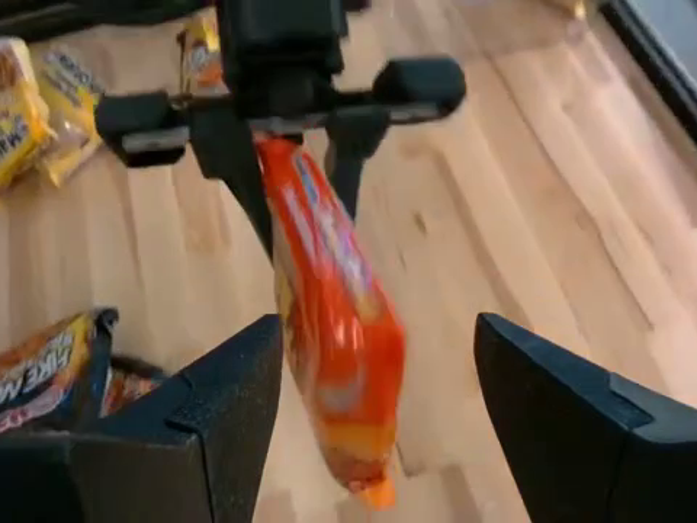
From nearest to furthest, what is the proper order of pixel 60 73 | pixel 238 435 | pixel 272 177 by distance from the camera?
pixel 238 435 < pixel 272 177 < pixel 60 73

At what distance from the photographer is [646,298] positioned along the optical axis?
39.4 centimetres

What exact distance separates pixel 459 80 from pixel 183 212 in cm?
30.5

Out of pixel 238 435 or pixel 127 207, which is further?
pixel 127 207

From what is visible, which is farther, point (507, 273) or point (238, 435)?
point (507, 273)

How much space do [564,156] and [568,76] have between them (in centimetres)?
10.0

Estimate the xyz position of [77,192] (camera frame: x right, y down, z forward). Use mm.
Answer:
(-271, -69, 467)

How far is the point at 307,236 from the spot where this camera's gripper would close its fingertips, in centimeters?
7.6

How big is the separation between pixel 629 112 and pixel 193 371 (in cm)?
52.0

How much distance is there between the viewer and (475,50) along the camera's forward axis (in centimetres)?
50.7

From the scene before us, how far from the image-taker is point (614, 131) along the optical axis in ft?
1.500

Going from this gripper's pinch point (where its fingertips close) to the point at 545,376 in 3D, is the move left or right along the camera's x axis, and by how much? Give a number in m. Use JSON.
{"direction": "right", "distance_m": 0.022}

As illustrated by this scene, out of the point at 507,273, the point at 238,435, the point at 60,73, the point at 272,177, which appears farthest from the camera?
the point at 60,73

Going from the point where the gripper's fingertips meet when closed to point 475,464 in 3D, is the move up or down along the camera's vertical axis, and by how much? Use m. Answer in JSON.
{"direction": "down", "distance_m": 0.135}

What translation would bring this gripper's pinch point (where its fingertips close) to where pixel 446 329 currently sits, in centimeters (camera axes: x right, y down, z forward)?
(7.2, 3.8, 28.6)

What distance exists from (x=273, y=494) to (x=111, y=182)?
1.098ft

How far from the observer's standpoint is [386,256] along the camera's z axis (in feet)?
1.387

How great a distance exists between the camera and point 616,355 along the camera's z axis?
1.242ft

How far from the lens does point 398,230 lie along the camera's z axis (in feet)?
1.418

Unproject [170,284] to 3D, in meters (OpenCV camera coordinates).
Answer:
(-0.161, 0.020, 0.425)

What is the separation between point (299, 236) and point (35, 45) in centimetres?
57.2

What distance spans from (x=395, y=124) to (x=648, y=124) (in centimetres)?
33.0

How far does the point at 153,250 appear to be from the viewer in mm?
438

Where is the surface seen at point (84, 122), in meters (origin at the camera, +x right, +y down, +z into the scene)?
(-0.258, -0.136, 0.455)

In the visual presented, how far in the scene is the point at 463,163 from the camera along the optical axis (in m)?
0.454

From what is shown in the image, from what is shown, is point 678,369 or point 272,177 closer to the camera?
point 272,177

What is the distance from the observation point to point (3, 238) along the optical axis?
0.452 meters
